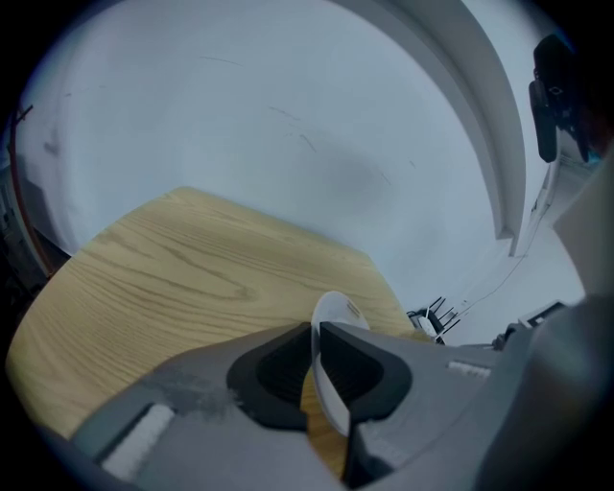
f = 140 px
The depth of the surface at (396, 316) is 27 cm.
When the surface at (226, 311) and the surface at (326, 248) are compared by camera distance, the farther is the surface at (326, 248).
The direct distance between the surface at (330, 257) and the surface at (345, 199) works out to 17 cm.
Looking through the camera, the surface at (330, 257) is about 34 cm away.
The distance from the camera to the surface at (232, 272) comes out to 18 cm.
The Euclidean distance from the surface at (388, 124) to the surface at (226, 311) measures 49 cm.
From the lens, the surface at (388, 124) is about 27 cm away.
